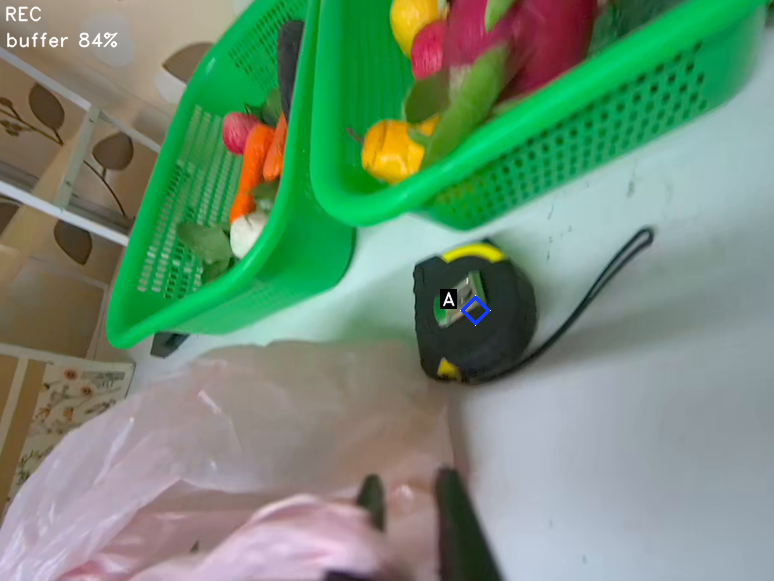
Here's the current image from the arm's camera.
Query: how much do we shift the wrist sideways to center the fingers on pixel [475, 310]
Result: Right: 36 millimeters
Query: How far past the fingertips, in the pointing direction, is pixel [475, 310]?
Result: 129 millimeters
